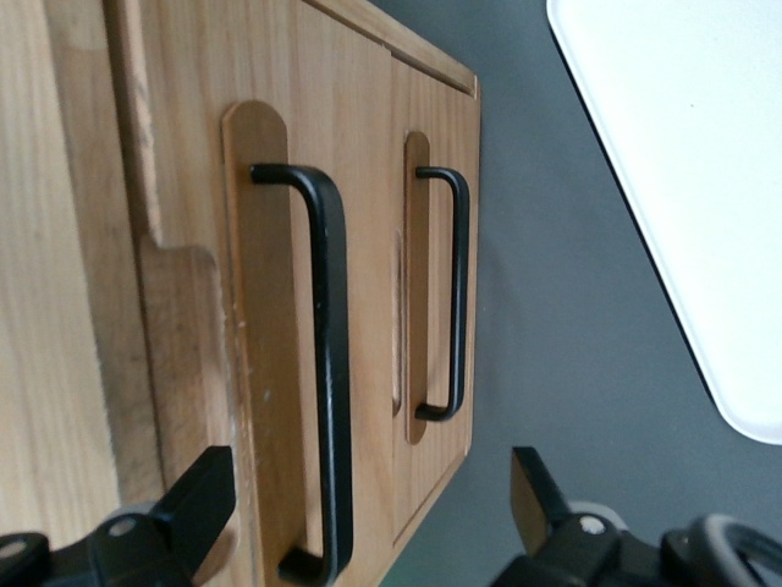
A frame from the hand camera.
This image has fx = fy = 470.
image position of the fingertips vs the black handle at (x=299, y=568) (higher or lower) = higher
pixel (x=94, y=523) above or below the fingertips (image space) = below
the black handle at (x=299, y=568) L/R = left
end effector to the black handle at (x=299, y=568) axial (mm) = 32
